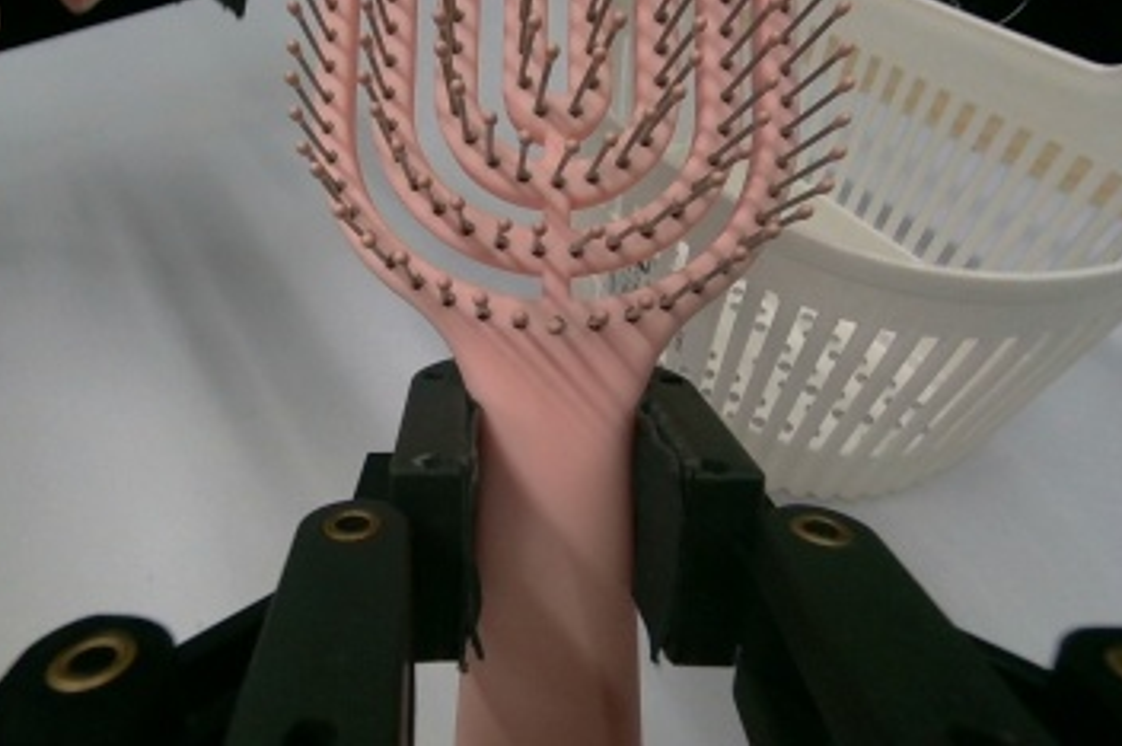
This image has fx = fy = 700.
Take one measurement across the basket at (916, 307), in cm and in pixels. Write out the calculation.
Physical span: about 12.9 cm
Opposite edges: (827, 494), (1041, 46)
Apparent span = sqrt((1041 - 827)^2 + (494 - 46)^2) = 496 px
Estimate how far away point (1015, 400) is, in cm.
17.0
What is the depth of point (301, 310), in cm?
27.5
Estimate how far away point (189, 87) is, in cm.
39.2
